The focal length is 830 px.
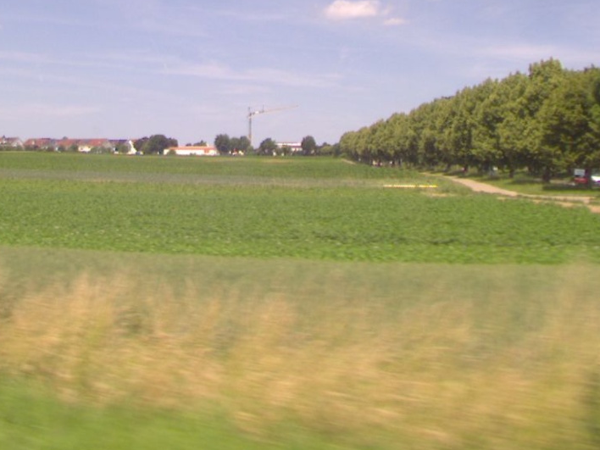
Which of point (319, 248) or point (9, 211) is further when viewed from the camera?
point (9, 211)

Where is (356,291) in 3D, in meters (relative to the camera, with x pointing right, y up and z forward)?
(0.85, -1.00, 13.67)

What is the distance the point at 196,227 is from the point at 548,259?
14208mm

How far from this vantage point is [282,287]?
14216 mm

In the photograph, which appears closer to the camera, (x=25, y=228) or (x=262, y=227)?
(x=25, y=228)

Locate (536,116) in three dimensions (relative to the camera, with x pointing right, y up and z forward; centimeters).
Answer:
(2178, 994, 8107)

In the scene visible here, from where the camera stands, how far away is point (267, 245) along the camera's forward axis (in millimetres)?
25436

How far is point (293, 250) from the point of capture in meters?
23.8

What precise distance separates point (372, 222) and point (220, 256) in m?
15.0

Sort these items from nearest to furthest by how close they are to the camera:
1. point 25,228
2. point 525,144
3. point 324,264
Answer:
point 324,264 → point 25,228 → point 525,144

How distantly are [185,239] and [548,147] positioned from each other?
51165 mm

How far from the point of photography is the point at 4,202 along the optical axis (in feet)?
148

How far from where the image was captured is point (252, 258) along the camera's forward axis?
20.6m

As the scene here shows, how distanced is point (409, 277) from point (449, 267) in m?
2.81

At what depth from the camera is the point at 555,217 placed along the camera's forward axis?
122 feet

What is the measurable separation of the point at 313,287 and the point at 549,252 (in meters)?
12.1

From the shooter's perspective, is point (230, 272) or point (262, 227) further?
point (262, 227)

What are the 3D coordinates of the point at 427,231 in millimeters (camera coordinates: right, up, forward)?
(4481, -167, 31318)

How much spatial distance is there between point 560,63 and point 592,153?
14976 millimetres

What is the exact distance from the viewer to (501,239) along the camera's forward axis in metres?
28.3

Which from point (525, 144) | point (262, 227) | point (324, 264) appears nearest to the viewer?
point (324, 264)

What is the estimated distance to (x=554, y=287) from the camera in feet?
48.3

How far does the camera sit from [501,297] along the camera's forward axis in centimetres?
1358
